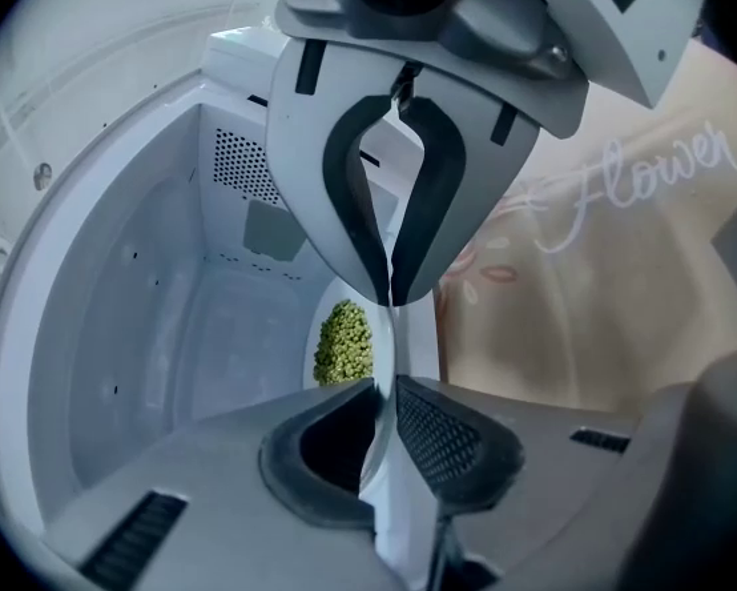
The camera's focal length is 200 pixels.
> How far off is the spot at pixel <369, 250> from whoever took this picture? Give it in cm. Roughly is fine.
Estimated at 10 cm.
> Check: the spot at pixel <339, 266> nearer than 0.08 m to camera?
no
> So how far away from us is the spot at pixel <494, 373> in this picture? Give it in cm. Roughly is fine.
The depth is 11 cm.
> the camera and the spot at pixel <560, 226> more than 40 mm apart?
yes
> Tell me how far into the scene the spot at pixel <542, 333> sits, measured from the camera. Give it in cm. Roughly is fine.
Roughly 9 cm from the viewpoint.
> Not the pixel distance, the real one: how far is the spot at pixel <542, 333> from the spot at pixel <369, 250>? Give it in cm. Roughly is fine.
Somewhere around 11 cm.
